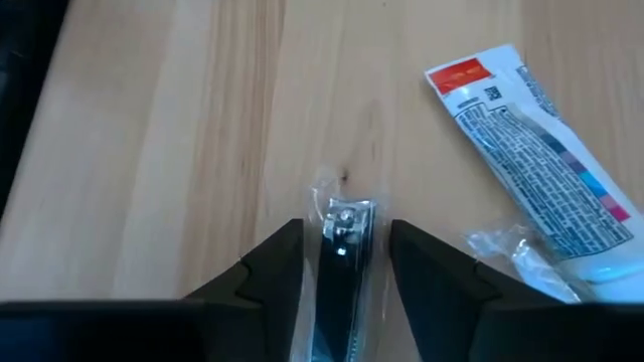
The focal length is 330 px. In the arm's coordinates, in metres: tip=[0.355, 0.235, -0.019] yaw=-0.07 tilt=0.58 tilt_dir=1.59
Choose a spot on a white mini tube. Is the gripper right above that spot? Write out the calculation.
White mini tube: at (582, 212)
Spot straight below the gripper: (351, 235)
Offset right in the picture ≈ 0.064 m
Offset up in the picture ≈ 0.005 m
Picture right, in the arm's axes = (cos(yaw), sin(yaw)) = (cos(-0.07), sin(-0.07)) = (0.998, -0.070)
Picture up, in the arm's axes = (-sin(yaw), cos(yaw)) = (0.070, 0.998)
Move = offset right * picture right + offset up * picture up = 0.064 * (0.998, -0.070) + 0.005 * (0.070, 0.998) = (0.064, 0.001) m
Target = tip + move = (0.355, 0.235) + (0.064, 0.001) = (0.419, 0.236) m
Length of the move = sqrt(0.064^2 + 0.001^2) = 0.064 m
Lined up (within 0.02 m)? 0.064 >= 0.02, so no
